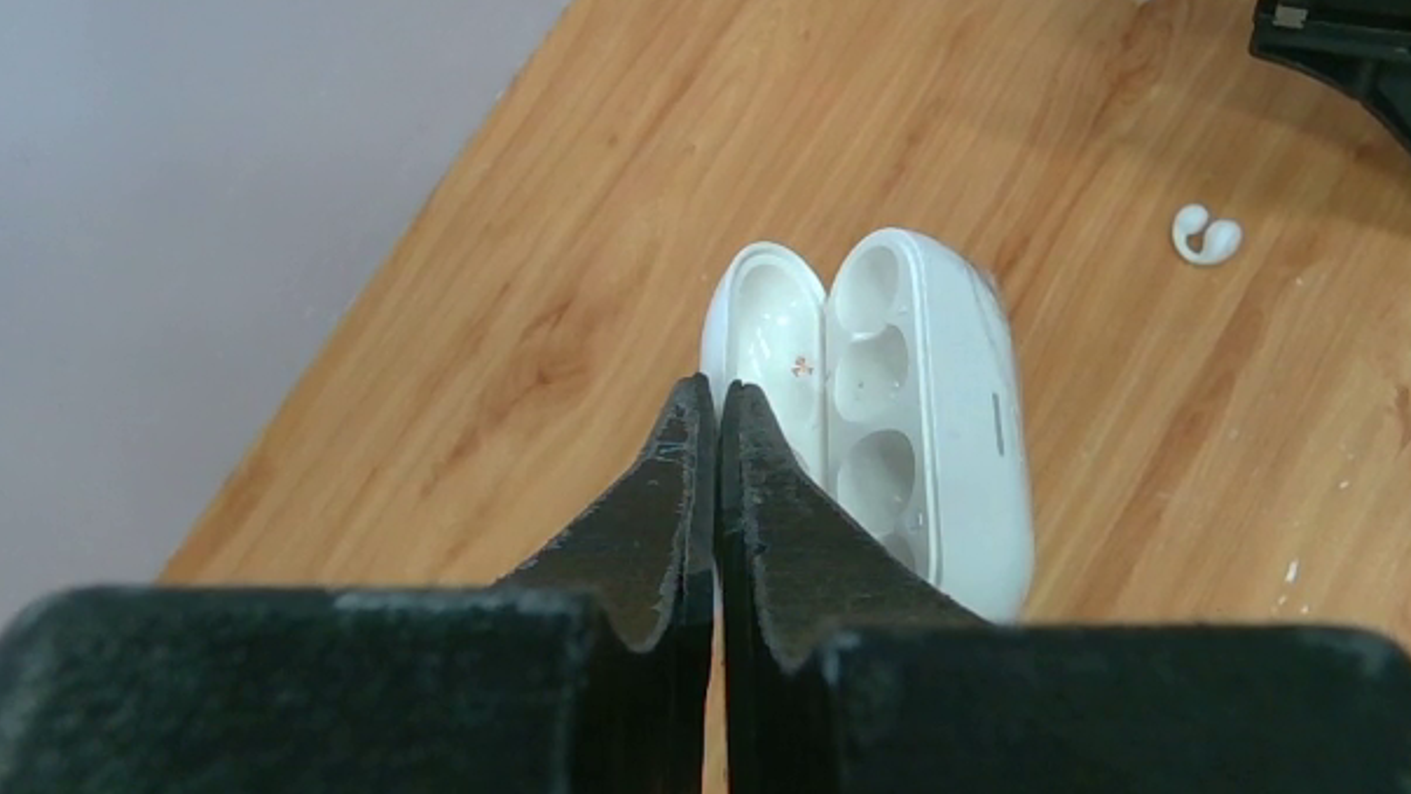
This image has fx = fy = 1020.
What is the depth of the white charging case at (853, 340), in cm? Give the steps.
Real size ~ 5.7 cm
Endpoints: (746, 246), (1029, 495)
Size in pixels = sqrt((1029 - 746)**2 + (495 - 246)**2) = 377 px
Depth = focal length * real size / size in pixels = 1020 * 5.7 / 377 = 15.4 cm
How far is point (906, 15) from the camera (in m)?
0.537
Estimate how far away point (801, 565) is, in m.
0.083
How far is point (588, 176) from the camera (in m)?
0.580
